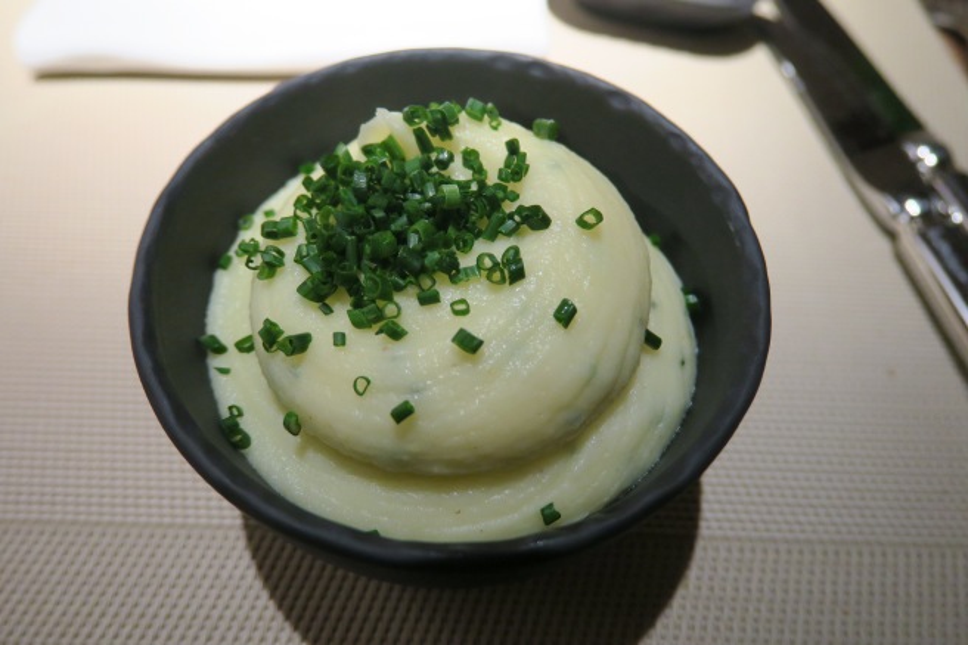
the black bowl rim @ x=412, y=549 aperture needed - 10.6cm
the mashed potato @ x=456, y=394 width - 9.2cm
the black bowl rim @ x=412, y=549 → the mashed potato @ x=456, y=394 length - 3.3cm
